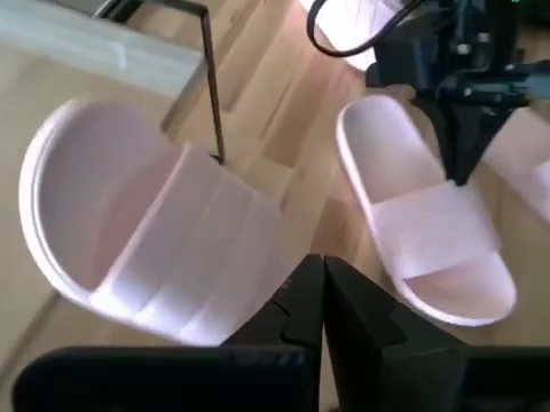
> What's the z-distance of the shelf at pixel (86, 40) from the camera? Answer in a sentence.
The photo places the shelf at pixel (86, 40) at a depth of 10.4 in.
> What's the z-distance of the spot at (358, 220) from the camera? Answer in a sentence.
Relative to the camera, the spot at (358, 220) sits at a depth of 14.8 in.
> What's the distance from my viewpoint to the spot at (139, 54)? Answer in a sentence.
The distance between the lens and the spot at (139, 54) is 10.3 in.
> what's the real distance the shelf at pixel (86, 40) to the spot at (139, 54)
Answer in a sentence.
A straight line from the shelf at pixel (86, 40) to the spot at (139, 54) would be 1.5 in long.
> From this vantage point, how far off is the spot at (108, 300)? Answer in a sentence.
From the viewpoint of this photo, the spot at (108, 300) is 6.4 in away.
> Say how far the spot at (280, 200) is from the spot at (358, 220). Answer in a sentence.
From the spot at (280, 200) to the spot at (358, 220) it is 3.2 in.
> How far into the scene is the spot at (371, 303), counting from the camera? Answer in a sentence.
The spot at (371, 303) is at a depth of 2.9 in.
